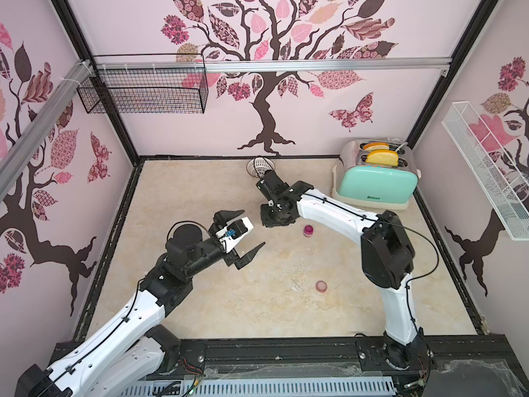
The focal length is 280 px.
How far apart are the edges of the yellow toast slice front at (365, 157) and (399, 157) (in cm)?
10.9
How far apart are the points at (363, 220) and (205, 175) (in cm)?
76.2
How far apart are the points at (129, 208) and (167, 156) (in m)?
0.291
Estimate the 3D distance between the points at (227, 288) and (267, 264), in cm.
14.8
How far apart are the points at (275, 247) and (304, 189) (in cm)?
35.4
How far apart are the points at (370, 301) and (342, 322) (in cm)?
11.4
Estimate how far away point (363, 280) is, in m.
0.891
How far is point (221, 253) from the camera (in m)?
0.637
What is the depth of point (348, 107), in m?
1.106
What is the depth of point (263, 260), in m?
0.935
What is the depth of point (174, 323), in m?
0.819
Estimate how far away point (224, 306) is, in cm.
84.5
